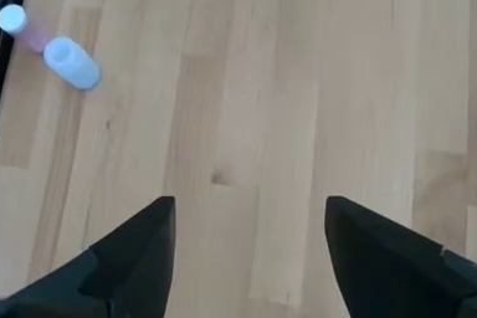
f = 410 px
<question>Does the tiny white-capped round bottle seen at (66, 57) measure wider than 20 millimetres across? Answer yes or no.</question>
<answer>yes</answer>
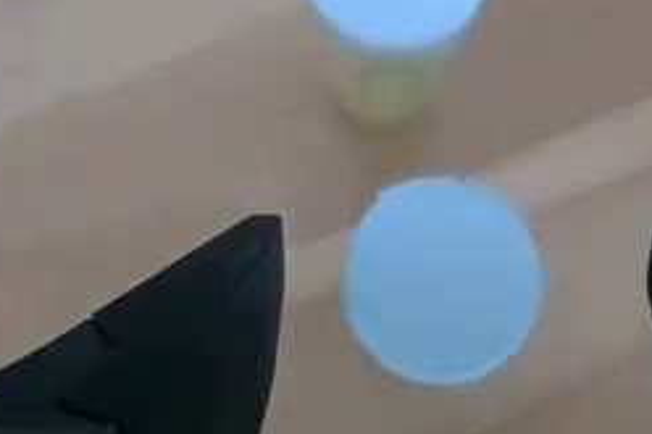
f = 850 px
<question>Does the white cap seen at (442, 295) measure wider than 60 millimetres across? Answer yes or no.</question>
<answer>no</answer>
